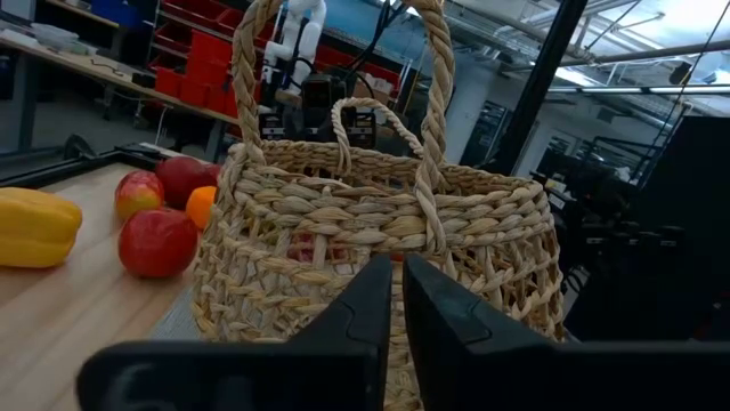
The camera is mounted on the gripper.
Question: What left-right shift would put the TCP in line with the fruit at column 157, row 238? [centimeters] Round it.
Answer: left: 23

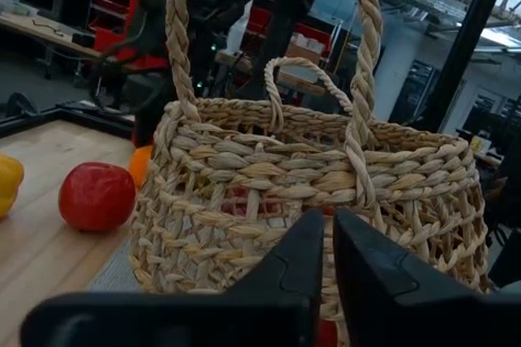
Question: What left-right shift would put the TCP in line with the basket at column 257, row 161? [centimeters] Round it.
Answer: left: 3

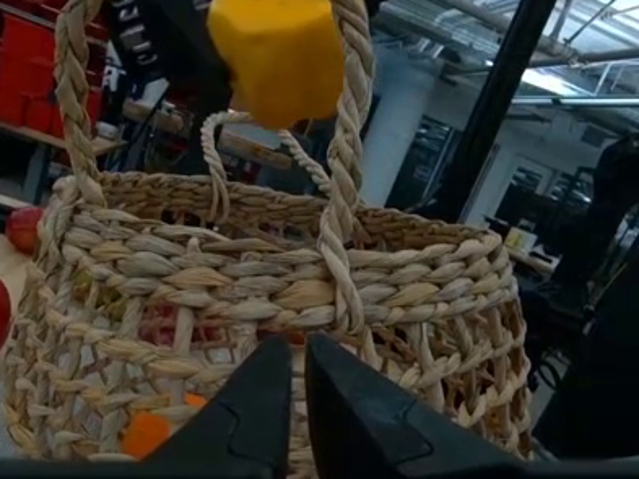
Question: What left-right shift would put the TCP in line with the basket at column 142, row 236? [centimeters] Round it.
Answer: left: 5

